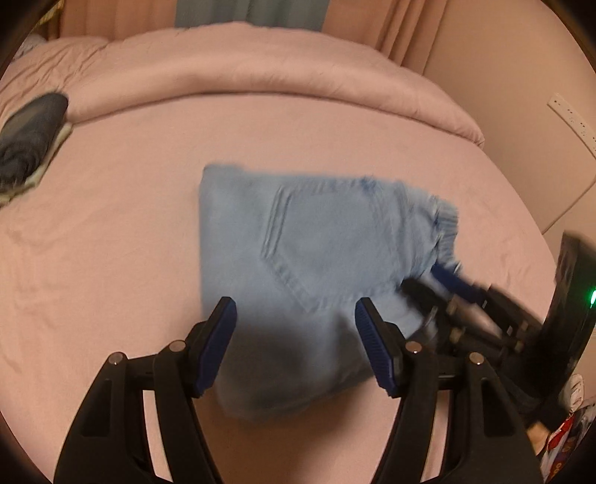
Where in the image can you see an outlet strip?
[570, 115]

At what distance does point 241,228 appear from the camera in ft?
0.531

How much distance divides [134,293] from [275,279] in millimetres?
119

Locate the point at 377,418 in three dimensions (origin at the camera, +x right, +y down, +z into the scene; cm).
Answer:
(5.9, 13.4, 12.9)

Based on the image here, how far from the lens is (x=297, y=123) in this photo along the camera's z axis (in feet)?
1.112

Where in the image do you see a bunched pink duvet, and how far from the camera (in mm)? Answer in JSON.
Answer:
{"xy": [261, 78], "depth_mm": 330}

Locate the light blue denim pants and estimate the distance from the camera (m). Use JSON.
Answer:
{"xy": [309, 261], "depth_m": 0.159}

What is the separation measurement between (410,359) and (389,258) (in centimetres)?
11.5

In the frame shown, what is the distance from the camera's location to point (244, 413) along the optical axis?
0.112 m

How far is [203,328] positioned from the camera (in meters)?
0.084

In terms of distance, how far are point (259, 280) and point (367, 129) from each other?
1.205 ft

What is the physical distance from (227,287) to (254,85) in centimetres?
36.8

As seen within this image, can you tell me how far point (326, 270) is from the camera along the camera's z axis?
0.159 metres

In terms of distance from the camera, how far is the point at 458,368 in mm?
60

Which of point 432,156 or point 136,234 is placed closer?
point 136,234

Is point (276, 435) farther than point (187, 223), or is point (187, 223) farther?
point (187, 223)

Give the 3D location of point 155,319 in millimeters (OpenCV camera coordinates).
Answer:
(-109, 58, 141)

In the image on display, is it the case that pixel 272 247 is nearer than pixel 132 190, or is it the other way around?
pixel 272 247

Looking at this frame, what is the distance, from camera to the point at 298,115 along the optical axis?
357 mm

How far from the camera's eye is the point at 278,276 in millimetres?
152
